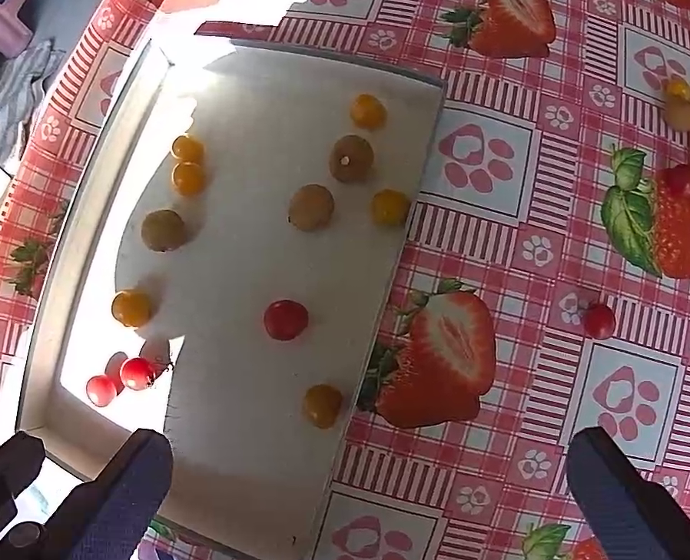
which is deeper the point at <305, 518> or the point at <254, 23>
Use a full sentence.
Out of the point at <305, 518> and the point at <254, 23>, the one further from the camera is the point at <254, 23>.
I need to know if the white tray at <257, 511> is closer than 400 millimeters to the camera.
Yes.
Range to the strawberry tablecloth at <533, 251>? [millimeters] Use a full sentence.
The camera sees the strawberry tablecloth at <533, 251> at a depth of 264 millimeters.
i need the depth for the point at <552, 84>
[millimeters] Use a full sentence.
Looking through the camera, the point at <552, 84> is about 279 millimeters away.
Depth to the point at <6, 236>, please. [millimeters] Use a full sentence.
From the lens, the point at <6, 236> is about 261 millimeters away.
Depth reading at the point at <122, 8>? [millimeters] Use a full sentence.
Looking through the camera, the point at <122, 8> is about 295 millimeters away.
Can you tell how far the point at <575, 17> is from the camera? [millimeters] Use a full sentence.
The distance from the camera to the point at <575, 17> is 285 millimeters.
